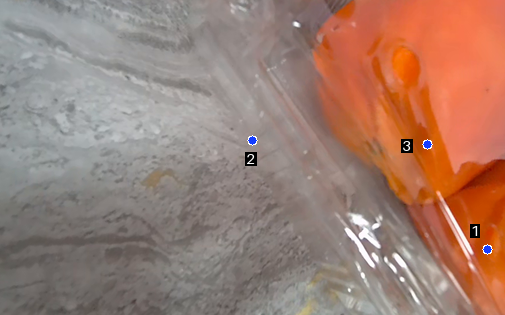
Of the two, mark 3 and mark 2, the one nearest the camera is mark 3.
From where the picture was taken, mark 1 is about 4.3 inches away.
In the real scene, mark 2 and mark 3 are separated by 2.6 inches, point to point.
